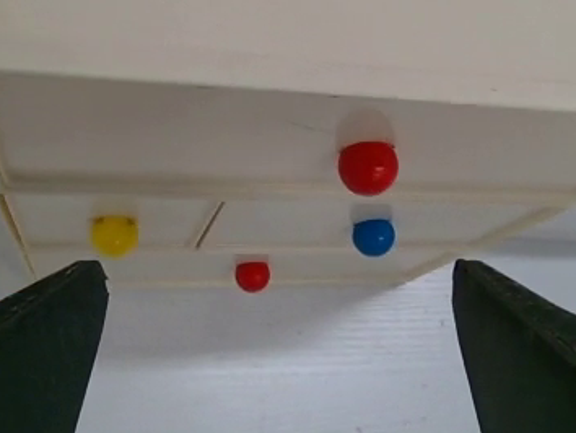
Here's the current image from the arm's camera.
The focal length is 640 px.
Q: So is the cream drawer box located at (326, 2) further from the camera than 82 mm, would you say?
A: Yep
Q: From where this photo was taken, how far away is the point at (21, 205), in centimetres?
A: Around 22.5 cm
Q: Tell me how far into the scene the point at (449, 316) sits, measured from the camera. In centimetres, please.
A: Around 41.7 cm
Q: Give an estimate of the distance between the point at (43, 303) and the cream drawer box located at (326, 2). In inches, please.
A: Around 4.1 in
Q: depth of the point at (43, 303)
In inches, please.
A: Around 4.6 in
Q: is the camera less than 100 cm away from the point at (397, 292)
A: Yep
